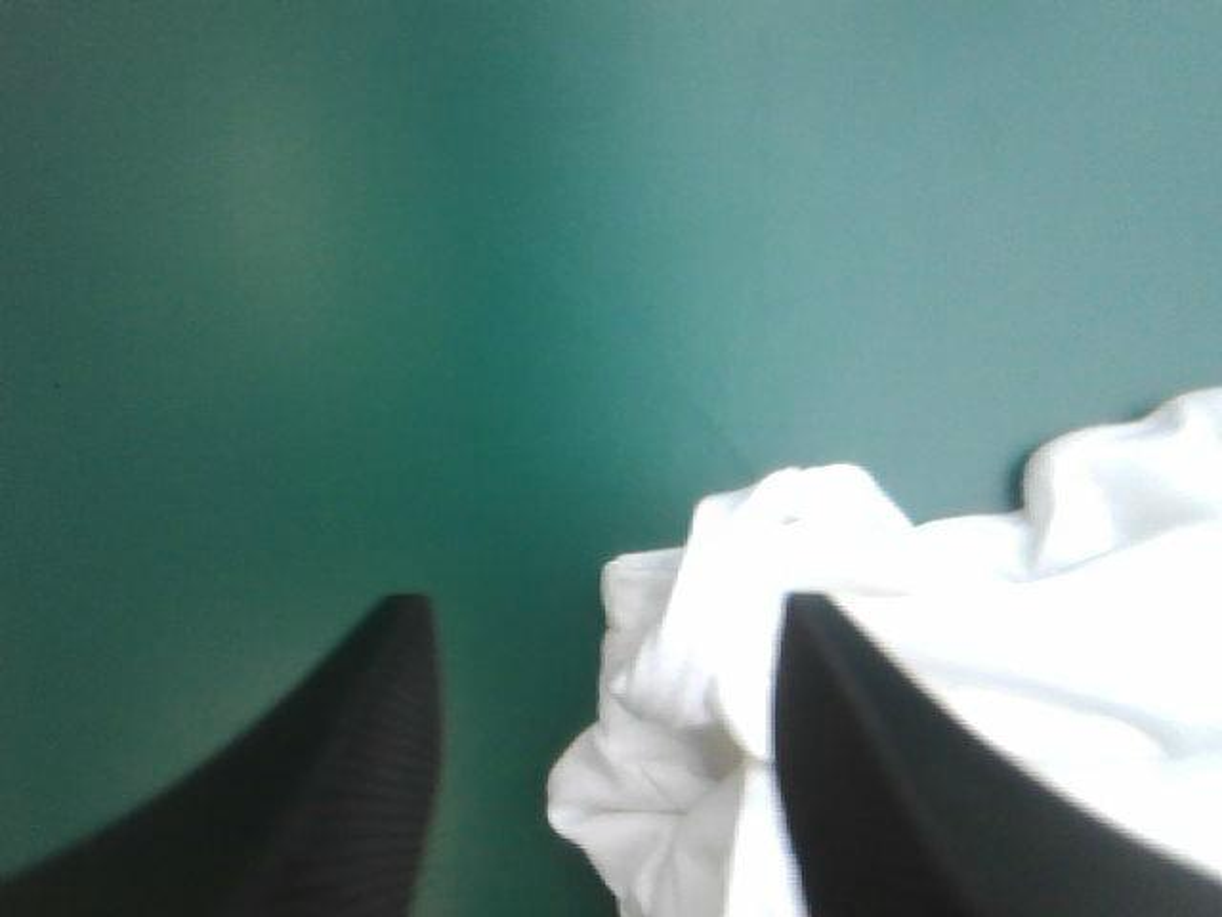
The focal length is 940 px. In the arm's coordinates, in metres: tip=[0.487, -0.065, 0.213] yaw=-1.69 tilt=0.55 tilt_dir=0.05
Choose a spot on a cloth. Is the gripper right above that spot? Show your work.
Cloth: pixel (1058, 621)
Where the gripper would land: (655, 626)
Offset right in the image ≈ 0.088 m
Offset up in the image ≈ -0.001 m
Image right, in the arm's axes = (cos(yaw), sin(yaw)) = (cos(-1.69), sin(-1.69)) = (-0.119, -0.993)
Image up, in the arm's axes = (-sin(yaw), cos(yaw)) = (0.993, -0.119)
Move = offset right · image right + offset up · image up = 0.088 · (-0.119, -0.993) + (-0.001) · (0.993, -0.119) = (-0.011, -0.087) m
Goal = tip + move = (0.487, -0.065) + (-0.011, -0.087) = (0.476, -0.152) m
Length of the move = √((-0.011)² + (-0.087)²) = 0.088 m
Lined up (within 0.02 m)? 0.088 ≥ 0.02, so no
